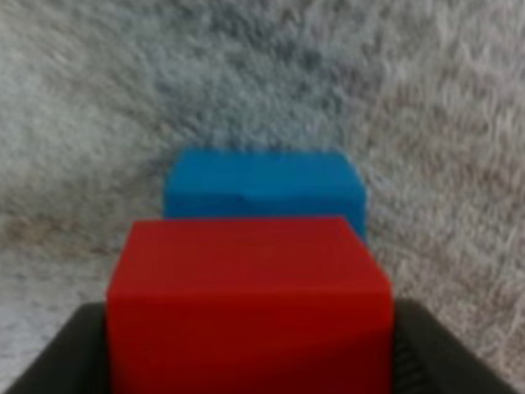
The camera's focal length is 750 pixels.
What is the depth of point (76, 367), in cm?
10.0
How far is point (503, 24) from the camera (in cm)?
17.5
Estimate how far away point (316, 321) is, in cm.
11.1
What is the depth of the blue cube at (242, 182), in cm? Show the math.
Actual span ≈ 4.1 cm
Edge pixels: (166, 174), (365, 197)
Apparent span = sqrt((365 - 166)^2 + (197 - 174)^2) = 200 px
Distance from the camera = focal length * actual span / apparent span = 750 * 4.1 / 200 = 15.4 cm
